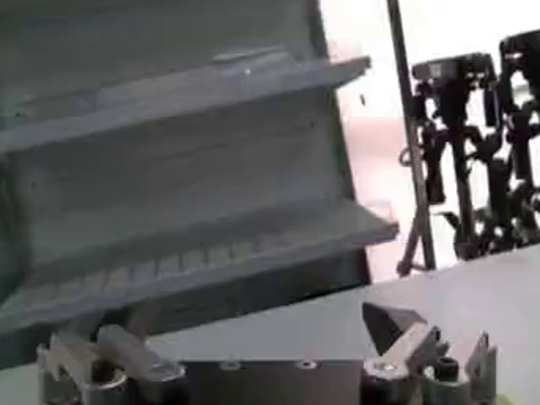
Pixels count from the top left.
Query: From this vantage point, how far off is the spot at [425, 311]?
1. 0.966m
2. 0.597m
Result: 2. 0.597m
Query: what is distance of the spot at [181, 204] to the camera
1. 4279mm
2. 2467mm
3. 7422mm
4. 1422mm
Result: 4. 1422mm
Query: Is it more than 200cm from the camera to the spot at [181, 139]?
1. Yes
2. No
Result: 2. No
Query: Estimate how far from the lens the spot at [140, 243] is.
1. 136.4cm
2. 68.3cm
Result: 1. 136.4cm
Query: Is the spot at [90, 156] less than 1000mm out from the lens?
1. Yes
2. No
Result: 2. No
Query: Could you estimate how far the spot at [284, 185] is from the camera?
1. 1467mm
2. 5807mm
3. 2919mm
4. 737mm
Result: 1. 1467mm
